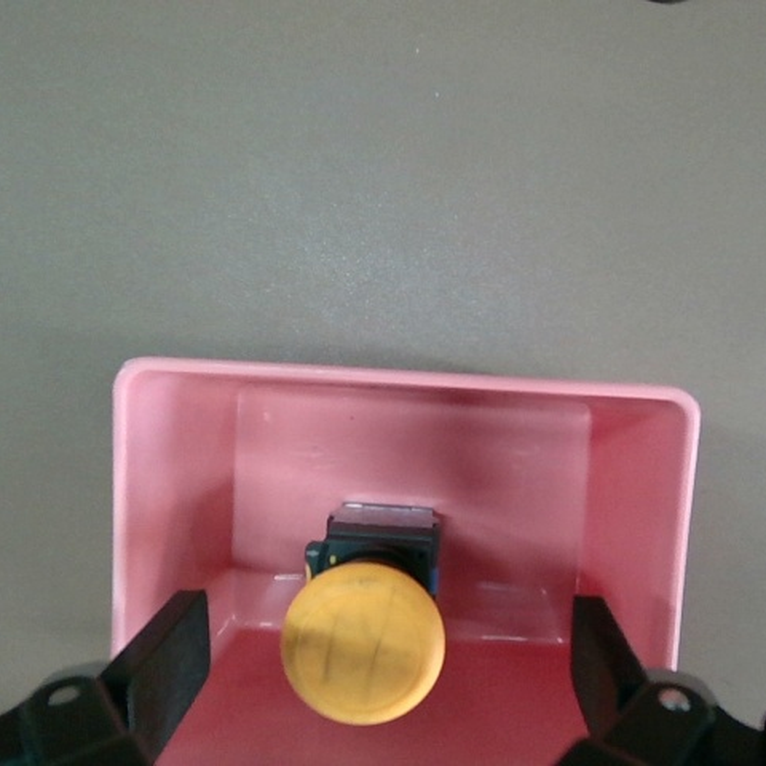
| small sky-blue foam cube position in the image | Not found. |
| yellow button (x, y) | (363, 645) |
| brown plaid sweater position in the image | Brown plaid sweater not visible. |
